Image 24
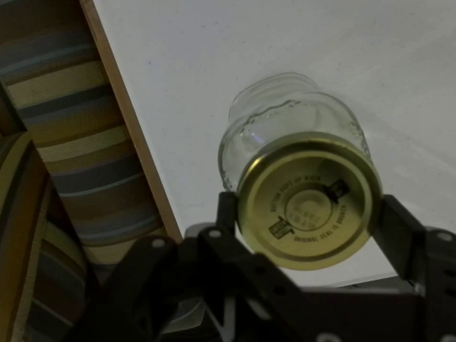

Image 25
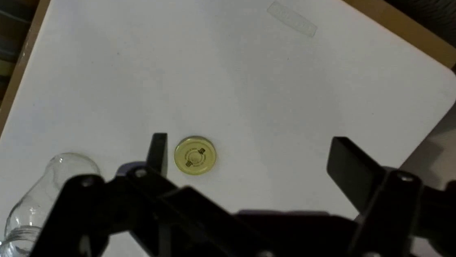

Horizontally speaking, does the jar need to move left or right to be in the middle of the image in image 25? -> Right.
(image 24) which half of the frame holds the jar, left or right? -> Right.
